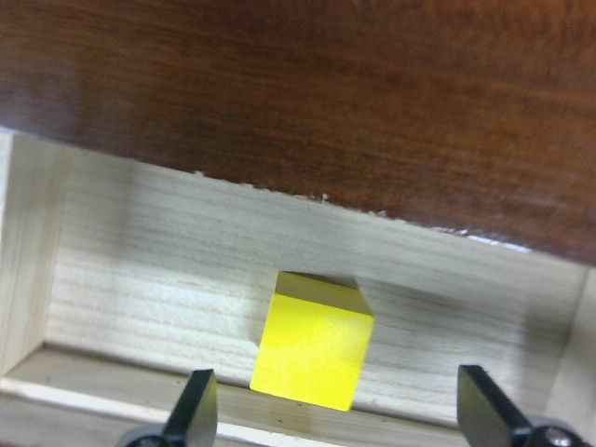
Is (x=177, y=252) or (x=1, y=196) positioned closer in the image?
(x=1, y=196)

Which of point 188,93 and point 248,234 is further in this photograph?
point 248,234

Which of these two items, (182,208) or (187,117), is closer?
(187,117)

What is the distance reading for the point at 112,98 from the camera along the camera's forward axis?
163mm

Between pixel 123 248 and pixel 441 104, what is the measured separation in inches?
7.39

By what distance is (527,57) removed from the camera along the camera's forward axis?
0.167 metres

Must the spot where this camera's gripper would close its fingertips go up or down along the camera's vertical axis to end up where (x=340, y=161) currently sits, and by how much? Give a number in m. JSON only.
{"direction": "up", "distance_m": 0.083}

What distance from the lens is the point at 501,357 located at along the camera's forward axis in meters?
0.263

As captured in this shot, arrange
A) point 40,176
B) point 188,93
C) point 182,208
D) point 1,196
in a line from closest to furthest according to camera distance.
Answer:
point 188,93
point 1,196
point 40,176
point 182,208

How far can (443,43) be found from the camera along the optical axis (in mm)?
165

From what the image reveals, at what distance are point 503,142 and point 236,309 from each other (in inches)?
6.63

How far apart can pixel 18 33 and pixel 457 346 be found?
26.7 centimetres

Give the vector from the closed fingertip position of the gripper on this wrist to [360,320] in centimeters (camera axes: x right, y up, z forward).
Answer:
(1.7, 1.0, 5.4)

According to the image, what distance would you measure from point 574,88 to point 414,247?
0.114 m

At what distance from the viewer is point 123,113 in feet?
0.538

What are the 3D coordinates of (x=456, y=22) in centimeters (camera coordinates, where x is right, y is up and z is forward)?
(5.9, 7.7, 16.4)

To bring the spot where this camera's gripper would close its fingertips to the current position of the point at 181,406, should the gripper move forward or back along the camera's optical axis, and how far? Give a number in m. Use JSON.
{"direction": "back", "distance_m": 0.038}

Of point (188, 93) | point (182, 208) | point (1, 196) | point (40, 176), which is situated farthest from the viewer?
point (182, 208)

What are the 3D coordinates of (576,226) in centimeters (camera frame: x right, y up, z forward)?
(11.3, -0.2, 17.6)

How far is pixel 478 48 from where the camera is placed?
16.6cm

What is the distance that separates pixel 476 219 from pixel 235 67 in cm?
11.2

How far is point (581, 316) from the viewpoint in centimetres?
25.6

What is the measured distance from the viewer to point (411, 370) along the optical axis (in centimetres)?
26.3

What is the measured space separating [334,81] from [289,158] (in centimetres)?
3.4

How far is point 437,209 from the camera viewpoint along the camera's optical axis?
0.173 meters

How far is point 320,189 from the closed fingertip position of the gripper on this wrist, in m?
0.072

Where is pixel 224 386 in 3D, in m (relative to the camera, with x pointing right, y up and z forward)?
(-0.046, -0.098, 0.258)
